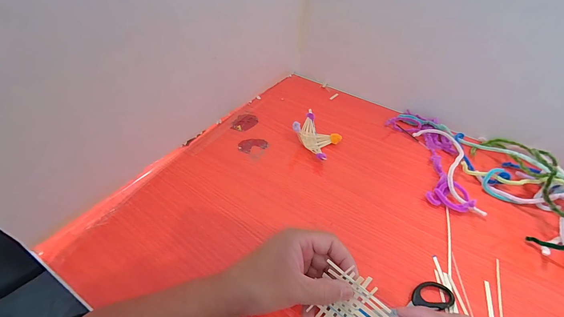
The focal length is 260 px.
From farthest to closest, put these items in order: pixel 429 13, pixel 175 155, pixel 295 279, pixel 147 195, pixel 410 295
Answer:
pixel 429 13 > pixel 175 155 > pixel 147 195 > pixel 410 295 > pixel 295 279

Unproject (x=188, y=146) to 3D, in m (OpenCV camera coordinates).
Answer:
(-0.169, -0.022, 0.461)

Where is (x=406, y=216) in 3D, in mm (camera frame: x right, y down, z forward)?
(195, 90, 401)

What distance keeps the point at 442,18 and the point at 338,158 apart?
375 millimetres

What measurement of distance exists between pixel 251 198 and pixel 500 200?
0.414 metres

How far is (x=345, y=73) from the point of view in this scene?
2.091ft

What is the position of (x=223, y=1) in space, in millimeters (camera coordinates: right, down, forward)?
(-108, -293, 478)

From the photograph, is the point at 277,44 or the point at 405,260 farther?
the point at 277,44

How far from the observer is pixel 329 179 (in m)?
0.435

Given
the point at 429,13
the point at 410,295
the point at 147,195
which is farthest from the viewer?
the point at 429,13

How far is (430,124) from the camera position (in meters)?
0.529

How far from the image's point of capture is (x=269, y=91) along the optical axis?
606 millimetres

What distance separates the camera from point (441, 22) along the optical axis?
53.5cm

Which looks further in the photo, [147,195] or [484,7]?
[484,7]

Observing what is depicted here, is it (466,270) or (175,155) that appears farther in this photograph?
(175,155)

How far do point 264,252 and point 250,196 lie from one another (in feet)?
0.534

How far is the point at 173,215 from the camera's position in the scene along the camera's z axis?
372 mm

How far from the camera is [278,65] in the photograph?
2.018ft

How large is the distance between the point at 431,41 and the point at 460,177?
0.302m

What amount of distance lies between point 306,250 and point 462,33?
551 millimetres

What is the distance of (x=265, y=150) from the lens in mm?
472

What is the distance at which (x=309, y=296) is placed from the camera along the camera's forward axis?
0.221m

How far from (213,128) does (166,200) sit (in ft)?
0.570
